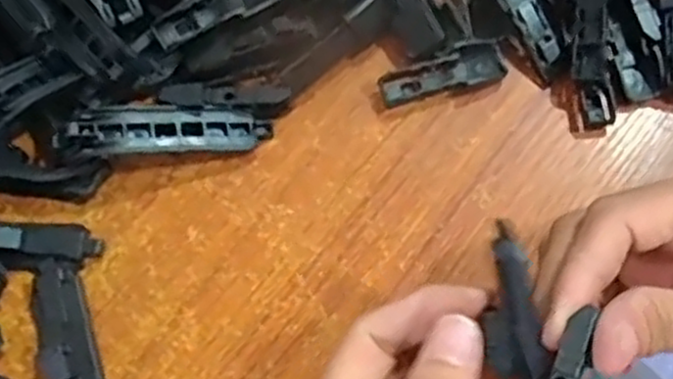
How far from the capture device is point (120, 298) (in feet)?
0.95

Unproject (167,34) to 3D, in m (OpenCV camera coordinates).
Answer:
(-0.065, -0.060, 0.301)

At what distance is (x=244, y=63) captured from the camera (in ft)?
1.00

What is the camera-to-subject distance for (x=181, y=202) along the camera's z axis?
0.985ft

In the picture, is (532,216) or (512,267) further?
(532,216)

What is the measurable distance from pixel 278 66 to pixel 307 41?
0.62 inches

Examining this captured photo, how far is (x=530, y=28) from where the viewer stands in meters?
0.30

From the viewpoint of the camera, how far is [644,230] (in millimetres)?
208

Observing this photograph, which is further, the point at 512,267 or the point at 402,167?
the point at 402,167

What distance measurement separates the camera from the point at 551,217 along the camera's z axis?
285 millimetres

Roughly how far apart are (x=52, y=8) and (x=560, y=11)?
198 millimetres

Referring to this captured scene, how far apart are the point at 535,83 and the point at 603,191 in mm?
53

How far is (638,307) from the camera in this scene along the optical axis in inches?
7.99

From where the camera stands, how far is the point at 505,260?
219 mm

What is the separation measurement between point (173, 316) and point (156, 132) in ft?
0.23

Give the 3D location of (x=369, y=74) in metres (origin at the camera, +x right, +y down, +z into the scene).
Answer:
(0.014, -0.047, 0.312)

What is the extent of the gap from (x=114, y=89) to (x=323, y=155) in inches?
3.28

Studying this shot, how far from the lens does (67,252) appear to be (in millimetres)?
290

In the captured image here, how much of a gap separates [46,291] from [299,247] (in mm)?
91

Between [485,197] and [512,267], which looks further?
[485,197]

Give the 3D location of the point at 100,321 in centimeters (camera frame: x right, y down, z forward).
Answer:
(-8.6, 4.9, 28.8)
